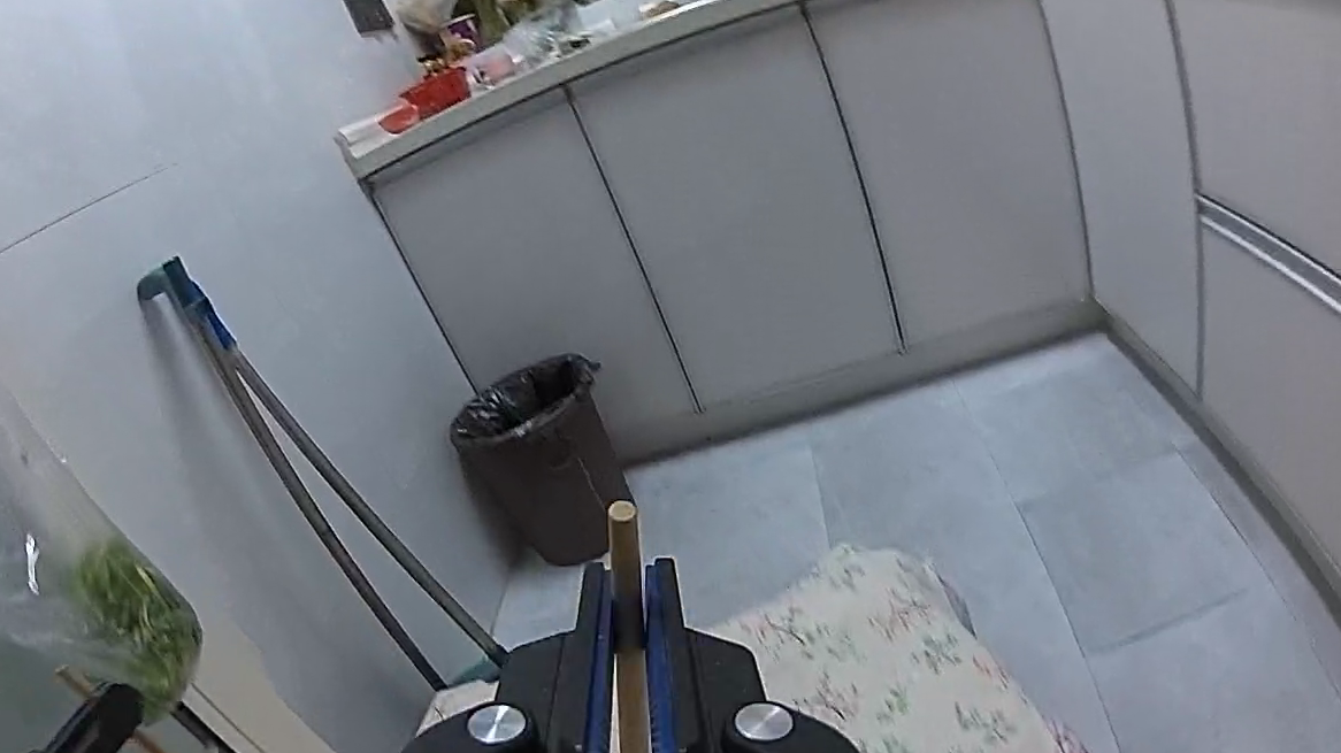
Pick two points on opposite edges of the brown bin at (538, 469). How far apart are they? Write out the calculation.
True span ≈ 36.6 cm
Opposite edges: (516, 370), (565, 566)
Apparent span = √((565 − 516)² + (566 − 370)²) = 202 px
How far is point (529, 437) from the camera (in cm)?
109.7
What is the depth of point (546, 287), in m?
1.245
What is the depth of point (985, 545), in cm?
91.1
